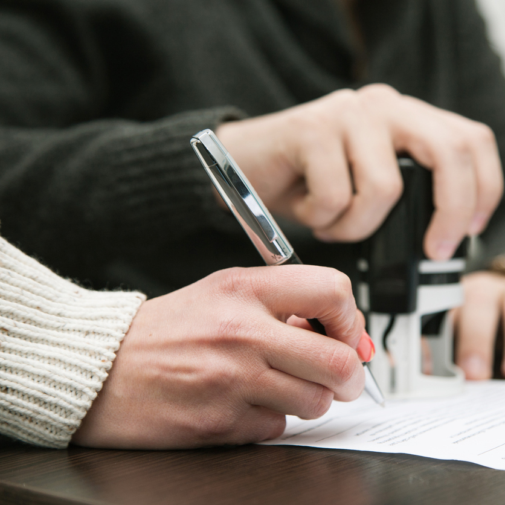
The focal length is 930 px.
* **the pen located at (256, 220) camera distance:** 37.1 cm
* **the surface at (202, 316) camera distance:** 37.6 cm
* **the surface at (86, 397) camera distance:** 36.7 cm
* **the surface at (212, 412) camera distance:** 37.0 cm
* **the surface at (131, 336) camera distance:** 37.9 cm
* **real distance the surface at (131, 336) to the pen located at (256, 220):** 7.0 cm
